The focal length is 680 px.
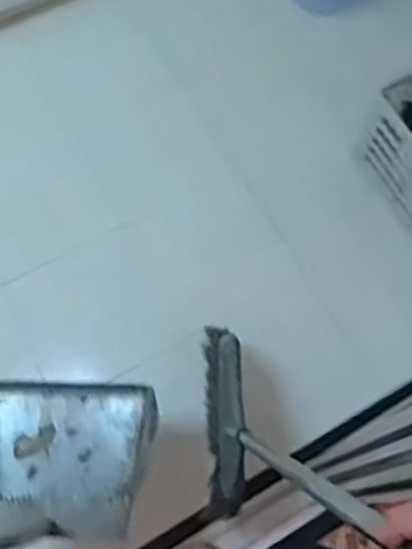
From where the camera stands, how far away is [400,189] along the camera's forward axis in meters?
1.437

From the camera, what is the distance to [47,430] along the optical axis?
1.135 m

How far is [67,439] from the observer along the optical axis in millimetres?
1133

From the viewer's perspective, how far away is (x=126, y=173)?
1706 mm

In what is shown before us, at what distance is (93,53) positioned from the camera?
72.78 inches

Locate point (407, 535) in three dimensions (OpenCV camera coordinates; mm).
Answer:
(137, 171, 490)

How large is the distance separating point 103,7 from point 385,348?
48.62 inches

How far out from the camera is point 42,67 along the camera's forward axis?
1886 mm

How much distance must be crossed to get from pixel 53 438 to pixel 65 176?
0.787 m

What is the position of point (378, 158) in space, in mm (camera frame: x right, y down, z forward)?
(385, -264, 1481)

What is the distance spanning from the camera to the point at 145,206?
1698mm

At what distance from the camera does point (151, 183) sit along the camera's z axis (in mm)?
1704

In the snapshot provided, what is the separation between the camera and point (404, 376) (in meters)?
1.547

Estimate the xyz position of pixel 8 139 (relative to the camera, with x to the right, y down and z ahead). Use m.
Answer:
(-0.537, -0.372, 1.804)
